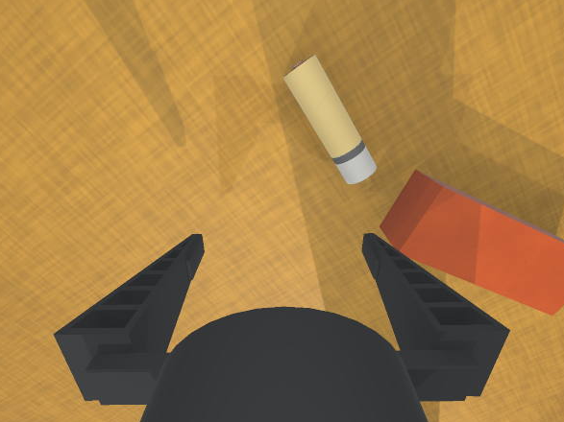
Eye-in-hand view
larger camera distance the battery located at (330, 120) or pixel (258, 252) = pixel (258, 252)
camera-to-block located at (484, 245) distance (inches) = 6.1
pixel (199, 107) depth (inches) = 6.2
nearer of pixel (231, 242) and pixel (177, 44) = pixel (177, 44)
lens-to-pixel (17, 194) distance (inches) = 6.9
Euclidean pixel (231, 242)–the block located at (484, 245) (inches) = 5.7
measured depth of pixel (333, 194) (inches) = 7.0
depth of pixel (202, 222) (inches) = 7.3
